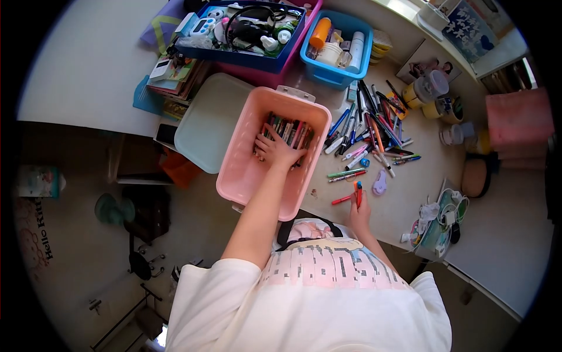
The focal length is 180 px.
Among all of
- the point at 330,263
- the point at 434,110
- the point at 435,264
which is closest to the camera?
the point at 330,263

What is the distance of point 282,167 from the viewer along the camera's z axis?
0.46 m

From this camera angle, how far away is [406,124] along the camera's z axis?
22.44 inches

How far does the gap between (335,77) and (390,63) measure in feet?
1.21

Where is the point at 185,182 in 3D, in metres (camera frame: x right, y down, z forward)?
(-0.734, 0.030, 1.173)

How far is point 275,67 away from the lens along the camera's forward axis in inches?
13.54

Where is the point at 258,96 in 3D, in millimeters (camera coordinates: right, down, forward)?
(-74, -217, 446)

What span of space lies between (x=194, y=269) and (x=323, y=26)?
0.69 metres

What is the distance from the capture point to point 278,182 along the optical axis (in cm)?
42.0

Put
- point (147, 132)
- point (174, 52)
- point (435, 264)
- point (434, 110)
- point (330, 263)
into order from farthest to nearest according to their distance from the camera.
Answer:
point (435, 264)
point (147, 132)
point (434, 110)
point (174, 52)
point (330, 263)

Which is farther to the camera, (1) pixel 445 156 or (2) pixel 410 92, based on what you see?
(1) pixel 445 156

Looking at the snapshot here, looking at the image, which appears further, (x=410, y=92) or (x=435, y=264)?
(x=435, y=264)

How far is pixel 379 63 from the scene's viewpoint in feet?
1.81

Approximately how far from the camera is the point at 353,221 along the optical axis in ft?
1.59

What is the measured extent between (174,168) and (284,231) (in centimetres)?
102.7

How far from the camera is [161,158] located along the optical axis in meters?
1.05

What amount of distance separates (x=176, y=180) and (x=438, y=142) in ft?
5.18

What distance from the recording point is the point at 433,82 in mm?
368

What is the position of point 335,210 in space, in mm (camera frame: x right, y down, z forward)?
(174, 114, 615)

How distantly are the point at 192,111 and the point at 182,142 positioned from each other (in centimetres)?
11.4

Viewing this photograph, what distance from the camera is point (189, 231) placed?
1401 millimetres

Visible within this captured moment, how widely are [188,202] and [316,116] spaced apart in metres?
1.33

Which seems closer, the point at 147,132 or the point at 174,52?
the point at 174,52
